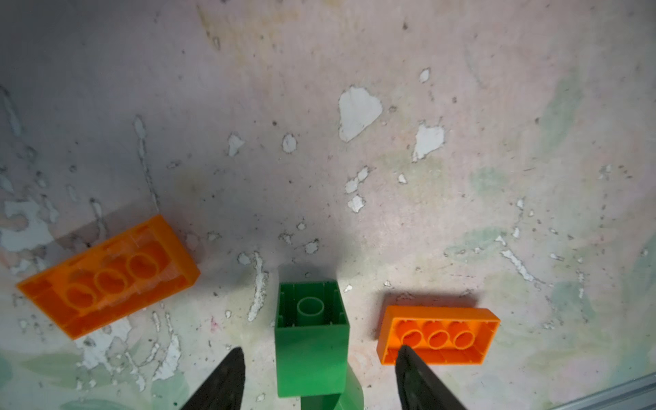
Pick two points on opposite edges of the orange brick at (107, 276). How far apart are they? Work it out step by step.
True span: about 3.1 cm
Endpoints: (93, 247), (126, 315)
Apparent span = sqrt((126 - 93)^2 + (315 - 247)^2) = 76 px
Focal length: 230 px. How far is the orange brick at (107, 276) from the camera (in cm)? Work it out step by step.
Distance = focal length * true span / apparent span = 230 * 3.1 / 76 = 9.4 cm
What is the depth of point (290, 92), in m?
0.090
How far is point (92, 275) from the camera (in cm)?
9.8
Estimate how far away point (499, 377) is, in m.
0.169
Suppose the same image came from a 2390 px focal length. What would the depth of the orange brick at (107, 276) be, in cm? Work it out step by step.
Distance = focal length * true span / apparent span = 2390 * 3.1 / 76 = 97.5 cm
